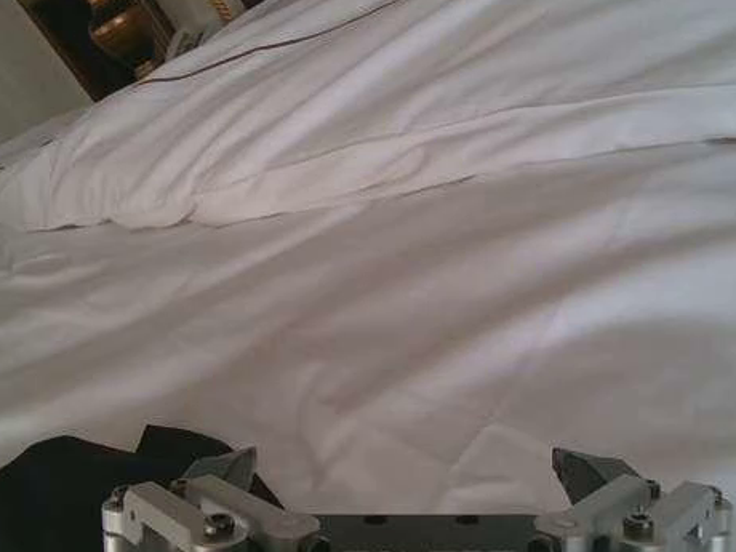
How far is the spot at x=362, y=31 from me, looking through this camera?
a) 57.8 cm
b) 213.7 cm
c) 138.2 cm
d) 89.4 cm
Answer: a
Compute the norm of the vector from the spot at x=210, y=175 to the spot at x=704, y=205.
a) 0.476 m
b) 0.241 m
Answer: a
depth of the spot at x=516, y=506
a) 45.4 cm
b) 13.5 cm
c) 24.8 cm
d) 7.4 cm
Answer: c
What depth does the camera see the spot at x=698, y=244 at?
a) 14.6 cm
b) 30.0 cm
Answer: b
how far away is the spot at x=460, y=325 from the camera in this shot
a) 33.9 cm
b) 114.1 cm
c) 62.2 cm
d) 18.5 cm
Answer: a
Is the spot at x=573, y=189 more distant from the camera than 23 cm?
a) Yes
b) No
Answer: a
